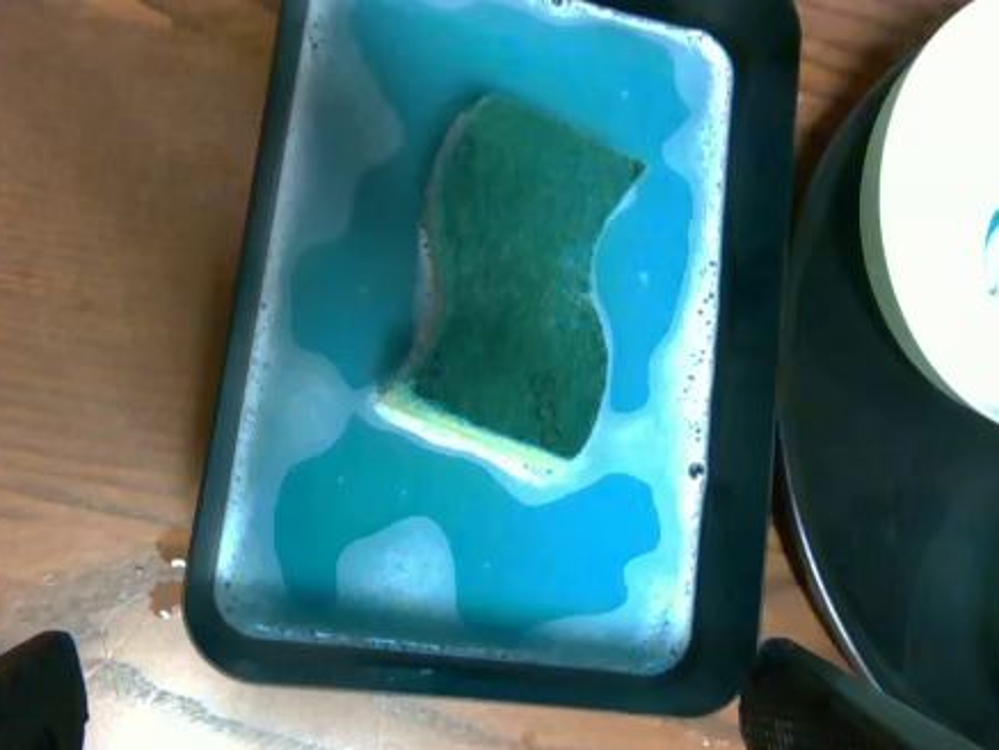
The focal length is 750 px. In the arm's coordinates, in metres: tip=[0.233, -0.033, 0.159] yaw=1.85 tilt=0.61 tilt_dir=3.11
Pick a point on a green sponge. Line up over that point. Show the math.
Green sponge: pixel (497, 387)
Going straight down, the gripper lands at: (311, 564)
Offset right in the picture ≈ 0.057 m
Offset up in the picture ≈ 0.060 m
Picture right, in the arm's axes = (cos(yaw), sin(yaw)) = (cos(1.85), sin(1.85)) = (-0.276, 0.961)
Picture up, in the arm's axes = (-sin(yaw), cos(yaw)) = (-0.961, -0.276)
Move = offset right * picture right + offset up * picture up = 0.057 * (-0.276, 0.961) + 0.060 * (-0.961, -0.276) = (-0.073, 0.038) m
Goal = tip + move = (0.233, -0.033) + (-0.073, 0.038) = (0.160, 0.005) m
Distance to move = sqrt((-0.073)^2 + 0.038^2) = 0.082 m
Lined up already (within 0.02 m)? 0.082 >= 0.02, so no
